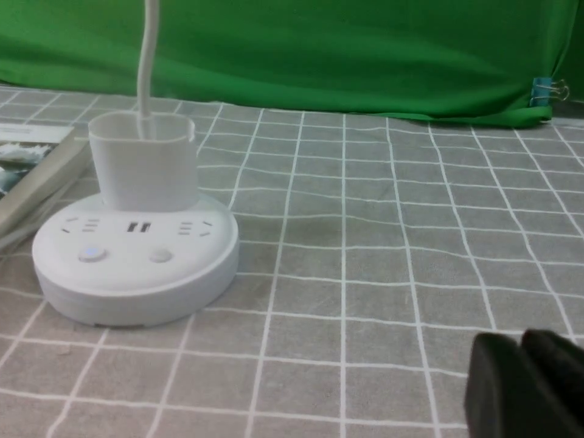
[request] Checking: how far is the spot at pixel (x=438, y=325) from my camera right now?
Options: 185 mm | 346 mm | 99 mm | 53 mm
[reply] 346 mm
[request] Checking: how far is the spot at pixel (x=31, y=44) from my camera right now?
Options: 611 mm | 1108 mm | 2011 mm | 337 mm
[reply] 611 mm
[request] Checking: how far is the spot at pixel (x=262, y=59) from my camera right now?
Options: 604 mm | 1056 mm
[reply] 604 mm
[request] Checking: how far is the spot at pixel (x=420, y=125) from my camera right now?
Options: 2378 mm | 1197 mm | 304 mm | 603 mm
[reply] 603 mm
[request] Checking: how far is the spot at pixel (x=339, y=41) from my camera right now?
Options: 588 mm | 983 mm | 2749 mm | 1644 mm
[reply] 588 mm
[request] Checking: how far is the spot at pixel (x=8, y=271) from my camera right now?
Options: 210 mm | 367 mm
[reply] 367 mm
